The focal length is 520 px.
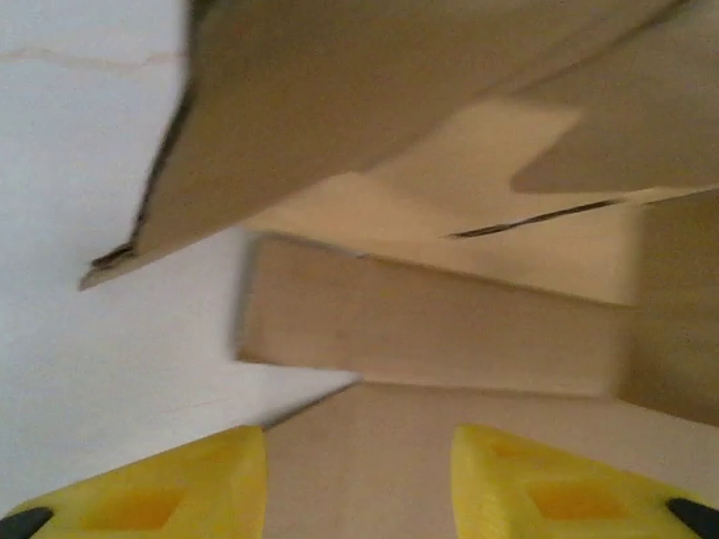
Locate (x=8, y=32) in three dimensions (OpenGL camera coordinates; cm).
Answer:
(-10.4, 7.0, -14.8)

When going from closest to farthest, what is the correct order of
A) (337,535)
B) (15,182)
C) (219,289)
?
(15,182)
(219,289)
(337,535)

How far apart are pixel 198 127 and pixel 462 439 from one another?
0.134m

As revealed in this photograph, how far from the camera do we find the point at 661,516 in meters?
0.061

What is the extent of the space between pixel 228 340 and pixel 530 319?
0.148m

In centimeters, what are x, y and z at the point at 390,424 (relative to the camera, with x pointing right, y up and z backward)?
(1.2, -6.3, -21.1)

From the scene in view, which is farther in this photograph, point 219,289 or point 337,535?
point 337,535

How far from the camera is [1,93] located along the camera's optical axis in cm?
14.7

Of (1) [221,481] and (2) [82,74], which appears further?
(2) [82,74]

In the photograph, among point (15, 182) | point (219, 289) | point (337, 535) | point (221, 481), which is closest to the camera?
point (221, 481)

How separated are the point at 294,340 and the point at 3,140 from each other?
4.40 inches

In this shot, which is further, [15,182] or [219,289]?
[219,289]

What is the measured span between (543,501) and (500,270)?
0.177m

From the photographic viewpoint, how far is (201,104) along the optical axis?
0.173m

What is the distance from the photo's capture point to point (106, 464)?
0.524 feet

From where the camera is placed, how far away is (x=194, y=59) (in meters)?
0.174

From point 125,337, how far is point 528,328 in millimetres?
179

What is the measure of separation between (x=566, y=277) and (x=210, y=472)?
0.230 metres

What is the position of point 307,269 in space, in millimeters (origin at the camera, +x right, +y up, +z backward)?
(-20, 0, -194)

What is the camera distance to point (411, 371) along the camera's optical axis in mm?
217

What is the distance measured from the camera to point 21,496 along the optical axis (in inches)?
5.85

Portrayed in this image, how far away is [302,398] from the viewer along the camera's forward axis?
0.193 metres

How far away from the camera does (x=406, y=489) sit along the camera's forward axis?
0.707 ft
